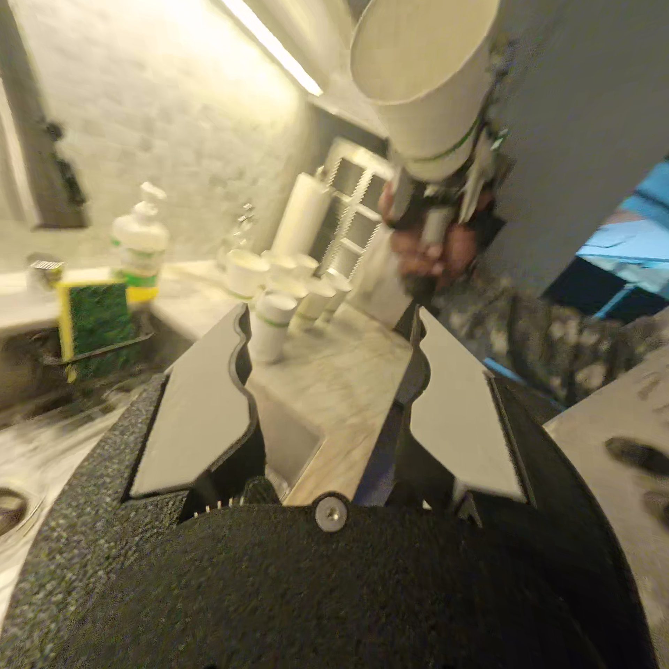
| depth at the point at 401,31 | 0.186m |
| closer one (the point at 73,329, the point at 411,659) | the point at 411,659 |
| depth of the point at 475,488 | 0.060m |
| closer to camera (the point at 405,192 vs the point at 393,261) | the point at 405,192 |
